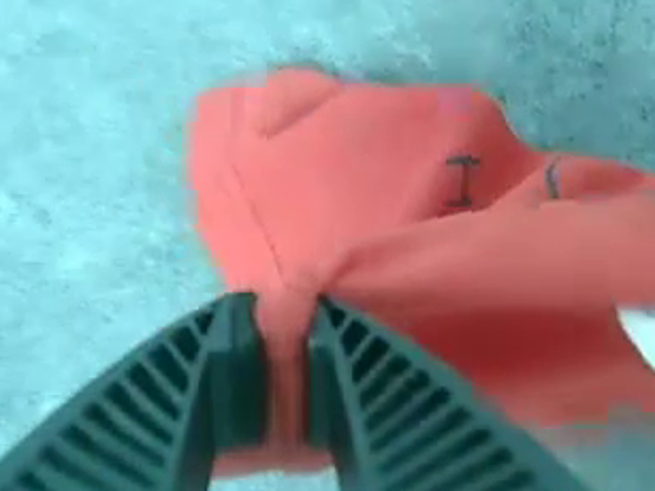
front-most of the spot at 574,129, the spot at 167,430: the spot at 167,430
the spot at 48,363 camera range: 32 centimetres
straight-line distance the spot at 167,430 to the spot at 48,363: 23 centimetres
the spot at 572,105 z-depth: 31 centimetres
the spot at 105,5 depth value: 33 centimetres
